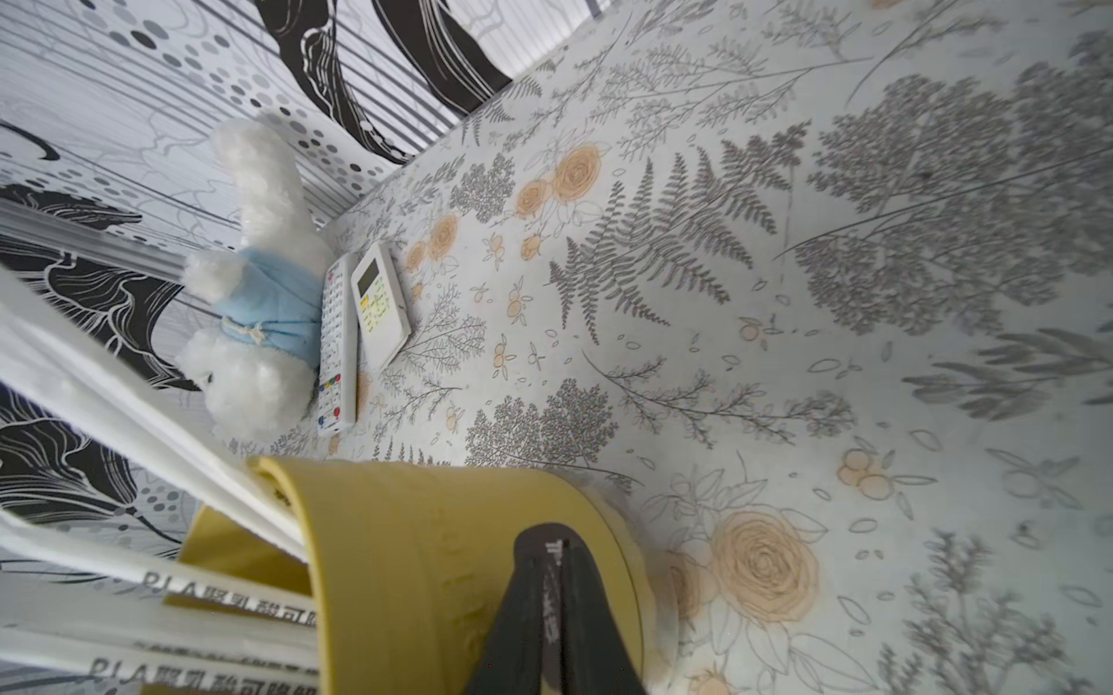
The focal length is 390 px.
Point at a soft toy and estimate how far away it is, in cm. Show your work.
Location: (253, 360)
Edge pixels: (232, 435), (279, 136)
Size in pixels = sqrt((279 - 232)^2 + (435 - 136)^2) = 303 px
Physical size ≈ 29.1 cm
Distance from the camera = focal length * physical size / size in pixels = 390 * 29.1 / 303 = 37.5 cm
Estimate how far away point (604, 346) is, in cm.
22.7
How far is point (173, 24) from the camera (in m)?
0.343
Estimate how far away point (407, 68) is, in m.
0.372
